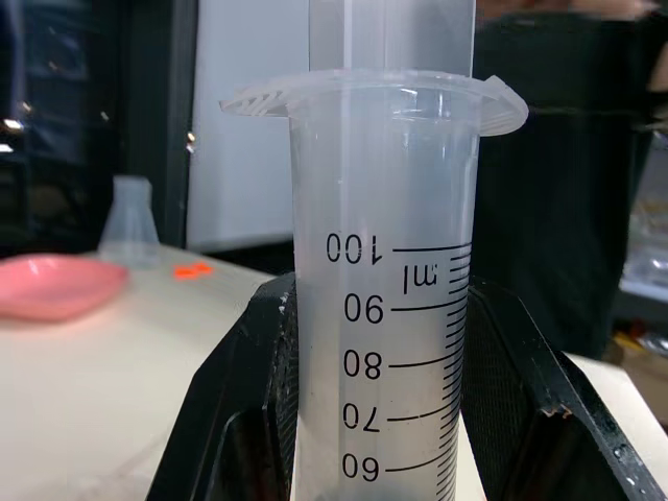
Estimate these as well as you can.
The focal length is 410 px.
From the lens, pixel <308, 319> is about 0.079 m away.
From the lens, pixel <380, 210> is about 0.070 m away.
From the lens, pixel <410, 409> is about 0.076 m away.
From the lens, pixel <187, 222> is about 1.060 m away.
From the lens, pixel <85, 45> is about 0.936 m away.
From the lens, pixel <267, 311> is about 0.078 m away.
